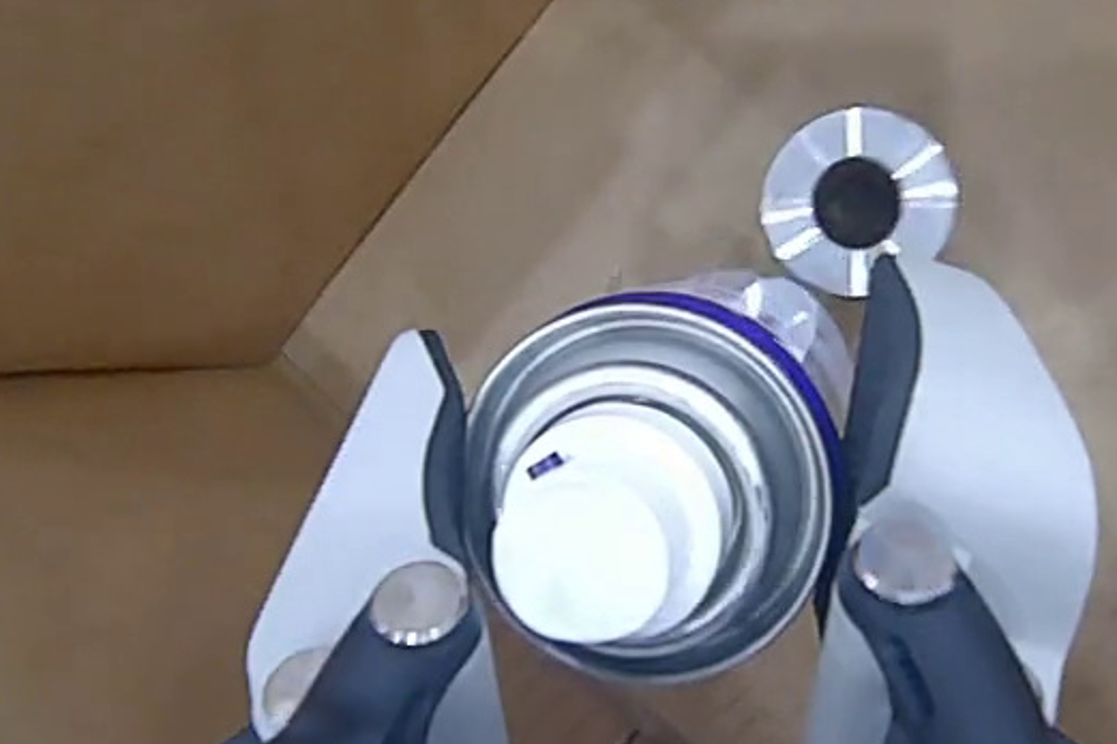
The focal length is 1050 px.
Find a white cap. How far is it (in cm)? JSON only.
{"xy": [614, 502], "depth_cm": 9.5}
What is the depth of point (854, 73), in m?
0.259
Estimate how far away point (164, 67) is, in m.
0.189
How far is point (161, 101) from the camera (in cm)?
19.5
